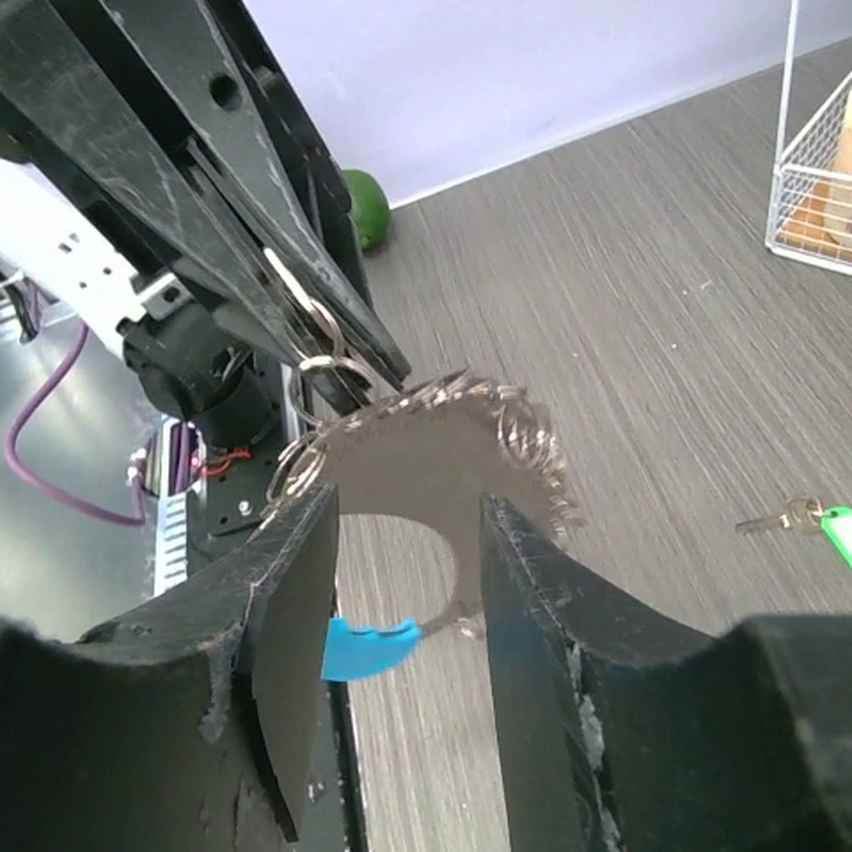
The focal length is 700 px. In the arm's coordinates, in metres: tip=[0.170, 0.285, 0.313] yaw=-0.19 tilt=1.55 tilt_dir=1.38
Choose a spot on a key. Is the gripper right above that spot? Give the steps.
Key: pixel (799, 515)
Where the gripper would land: (554, 789)
Offset right in the picture ≈ 0.165 m
Offset up in the picture ≈ 0.140 m
Picture right, in the arm's axes = (cos(yaw), sin(yaw)) = (cos(-0.19), sin(-0.19)) = (0.982, -0.189)
Picture up, in the arm's axes = (-sin(yaw), cos(yaw)) = (0.189, 0.982)
Move = offset right × picture right + offset up × picture up = 0.165 × (0.982, -0.189) + 0.140 × (0.189, 0.982) = (0.188, 0.106) m
Goal = tip + move = (0.170, 0.285) + (0.188, 0.106) = (0.358, 0.391) m
Distance to move = √(0.188² + 0.106²) = 0.216 m
Lined up (within 0.02 m)? 0.216 ≥ 0.02, so no
